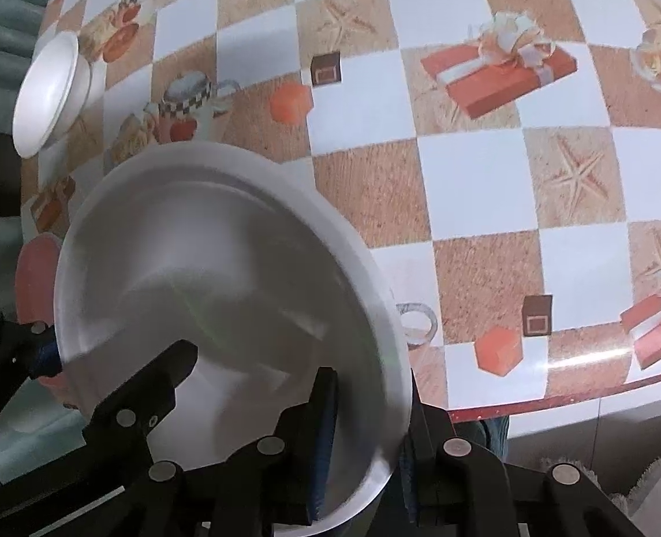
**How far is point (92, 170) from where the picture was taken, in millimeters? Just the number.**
274

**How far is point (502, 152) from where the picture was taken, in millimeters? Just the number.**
180

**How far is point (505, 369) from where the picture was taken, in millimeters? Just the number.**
192

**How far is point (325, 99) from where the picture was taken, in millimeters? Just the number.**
206

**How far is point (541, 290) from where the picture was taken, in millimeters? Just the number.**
181

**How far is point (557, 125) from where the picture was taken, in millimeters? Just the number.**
167

